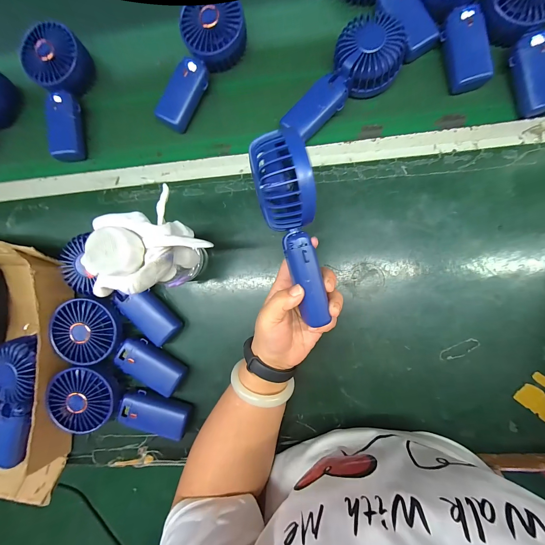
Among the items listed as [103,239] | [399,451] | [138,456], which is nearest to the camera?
[103,239]

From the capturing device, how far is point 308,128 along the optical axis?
32.3 cm

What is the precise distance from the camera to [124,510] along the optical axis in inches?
43.71

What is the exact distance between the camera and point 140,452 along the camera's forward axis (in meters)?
0.353

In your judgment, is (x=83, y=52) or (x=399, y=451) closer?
(x=399, y=451)

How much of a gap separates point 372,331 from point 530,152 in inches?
11.60

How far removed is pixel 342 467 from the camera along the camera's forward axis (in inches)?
9.18

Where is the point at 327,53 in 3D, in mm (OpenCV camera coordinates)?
(77, -309, 347)

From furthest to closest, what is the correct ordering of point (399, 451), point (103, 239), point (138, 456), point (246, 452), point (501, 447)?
point (138, 456) > point (501, 447) > point (246, 452) > point (399, 451) > point (103, 239)

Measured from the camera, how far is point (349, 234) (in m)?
0.333

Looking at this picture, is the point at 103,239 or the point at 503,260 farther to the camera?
the point at 503,260

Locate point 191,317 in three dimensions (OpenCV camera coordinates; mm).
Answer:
(-117, 64, 352)

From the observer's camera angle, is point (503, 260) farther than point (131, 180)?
No

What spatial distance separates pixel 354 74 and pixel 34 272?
1.570 ft

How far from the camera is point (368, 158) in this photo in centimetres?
33.5

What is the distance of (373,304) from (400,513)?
0.671 feet

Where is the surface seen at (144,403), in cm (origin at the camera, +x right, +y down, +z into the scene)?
(-17.2, 17.5, 32.9)

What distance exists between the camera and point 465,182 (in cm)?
31.3

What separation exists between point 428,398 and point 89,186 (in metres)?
0.562

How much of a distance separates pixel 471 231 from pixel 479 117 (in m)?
0.178

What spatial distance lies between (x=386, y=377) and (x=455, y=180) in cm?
26.9

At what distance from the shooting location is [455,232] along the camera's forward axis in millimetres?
316

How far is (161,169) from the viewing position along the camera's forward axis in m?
0.366
